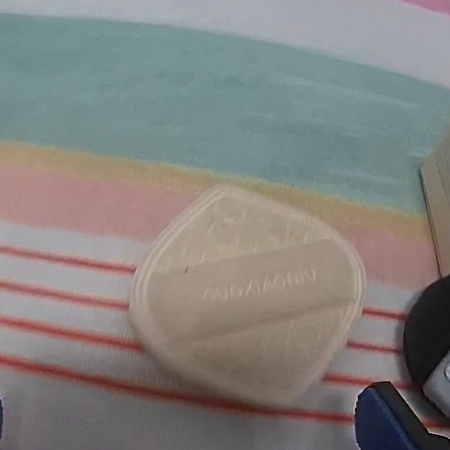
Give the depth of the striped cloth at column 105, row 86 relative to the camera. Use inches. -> 7.3 in
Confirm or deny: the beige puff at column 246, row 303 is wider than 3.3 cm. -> Yes
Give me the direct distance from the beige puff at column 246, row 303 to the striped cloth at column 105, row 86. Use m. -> 0.112 m
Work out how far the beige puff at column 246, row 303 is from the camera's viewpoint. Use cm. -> 12.9 cm
